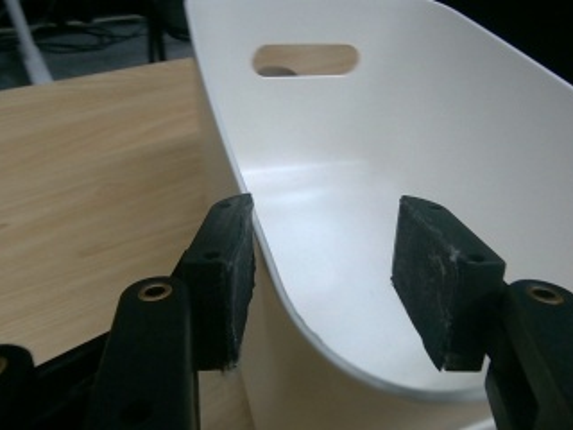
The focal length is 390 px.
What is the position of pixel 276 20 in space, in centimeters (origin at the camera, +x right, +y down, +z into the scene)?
(-0.7, -14.4, 28.8)

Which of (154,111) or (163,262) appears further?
(154,111)

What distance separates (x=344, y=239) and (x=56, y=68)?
1.752m

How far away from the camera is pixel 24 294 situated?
244 millimetres

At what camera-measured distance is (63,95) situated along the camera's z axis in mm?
405

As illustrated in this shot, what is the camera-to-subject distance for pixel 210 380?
21.5 cm

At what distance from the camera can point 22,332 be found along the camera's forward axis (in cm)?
22.7

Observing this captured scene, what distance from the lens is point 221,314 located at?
0.243ft

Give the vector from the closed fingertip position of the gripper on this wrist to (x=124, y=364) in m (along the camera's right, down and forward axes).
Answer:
(-0.034, 0.014, -0.058)

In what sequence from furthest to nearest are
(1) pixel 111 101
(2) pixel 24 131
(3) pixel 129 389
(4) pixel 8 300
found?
1. (1) pixel 111 101
2. (2) pixel 24 131
3. (4) pixel 8 300
4. (3) pixel 129 389

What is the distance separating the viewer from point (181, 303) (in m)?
0.068

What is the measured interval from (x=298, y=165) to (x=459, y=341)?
0.280 meters

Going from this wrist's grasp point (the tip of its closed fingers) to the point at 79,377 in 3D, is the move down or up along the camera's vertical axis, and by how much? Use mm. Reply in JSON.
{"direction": "down", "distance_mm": 19}

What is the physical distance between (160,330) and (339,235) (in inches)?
9.79

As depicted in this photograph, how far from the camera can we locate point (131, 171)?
1.098 ft

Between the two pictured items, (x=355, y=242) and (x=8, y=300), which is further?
(x=355, y=242)

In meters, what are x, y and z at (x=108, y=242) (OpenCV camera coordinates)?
(-0.128, 0.020, 0.280)

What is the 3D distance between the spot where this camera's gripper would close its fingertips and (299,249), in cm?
18.0

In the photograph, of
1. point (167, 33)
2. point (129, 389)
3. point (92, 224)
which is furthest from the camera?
point (167, 33)

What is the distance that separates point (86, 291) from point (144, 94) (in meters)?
0.251

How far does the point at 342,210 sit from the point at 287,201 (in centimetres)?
4.6

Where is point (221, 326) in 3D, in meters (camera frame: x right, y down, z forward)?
(-0.012, 0.021, 0.074)

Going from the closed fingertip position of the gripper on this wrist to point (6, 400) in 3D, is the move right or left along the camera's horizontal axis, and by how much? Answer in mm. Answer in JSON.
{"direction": "left", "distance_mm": 48}

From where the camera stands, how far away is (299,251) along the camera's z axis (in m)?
0.291

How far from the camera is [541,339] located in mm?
59

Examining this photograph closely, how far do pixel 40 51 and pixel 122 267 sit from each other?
1871 mm

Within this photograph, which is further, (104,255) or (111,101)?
(111,101)
